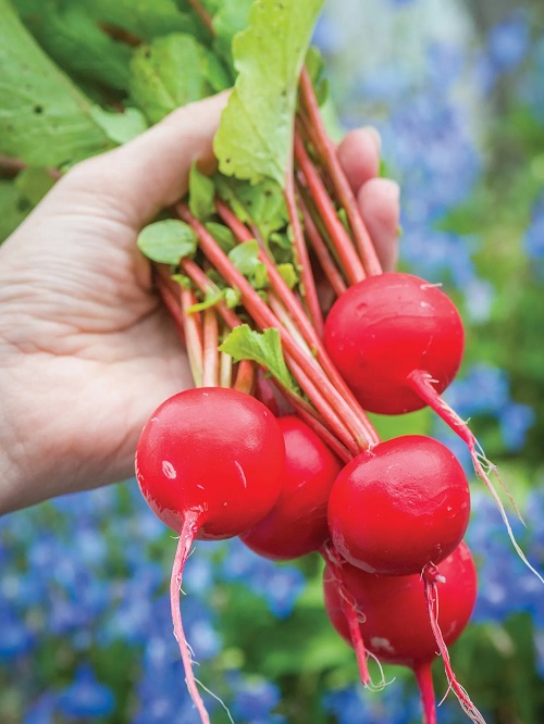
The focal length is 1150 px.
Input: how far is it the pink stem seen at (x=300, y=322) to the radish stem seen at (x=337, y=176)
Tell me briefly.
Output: Looks like 5.3 cm.
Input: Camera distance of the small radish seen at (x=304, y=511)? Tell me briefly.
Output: Around 29.6 cm.
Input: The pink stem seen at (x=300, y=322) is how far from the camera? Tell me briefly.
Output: Roughly 31.5 cm from the viewpoint.
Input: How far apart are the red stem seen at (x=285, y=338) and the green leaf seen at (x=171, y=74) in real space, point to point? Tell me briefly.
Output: ~10.6 cm
